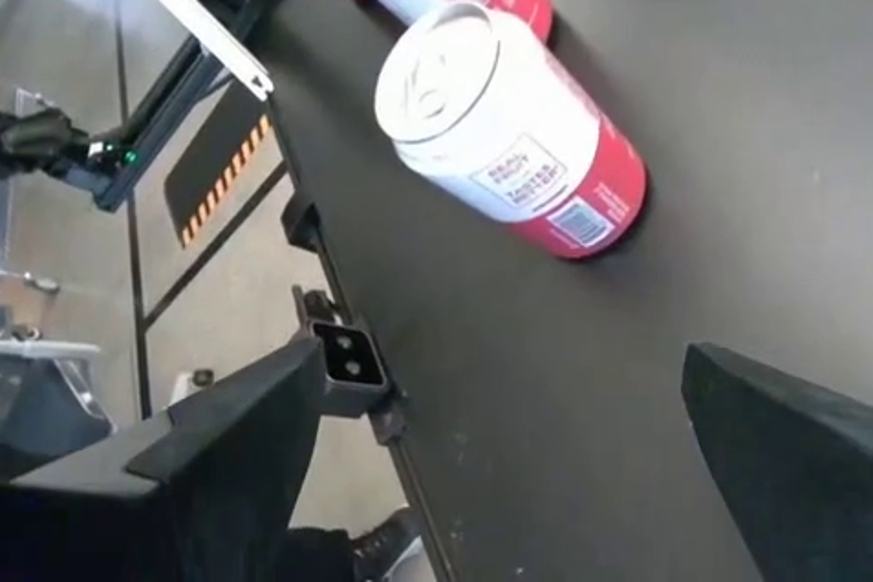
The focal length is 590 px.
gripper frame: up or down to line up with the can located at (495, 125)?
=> up
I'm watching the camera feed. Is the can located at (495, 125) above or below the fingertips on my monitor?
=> above
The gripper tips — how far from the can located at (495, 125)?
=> 11.0 cm
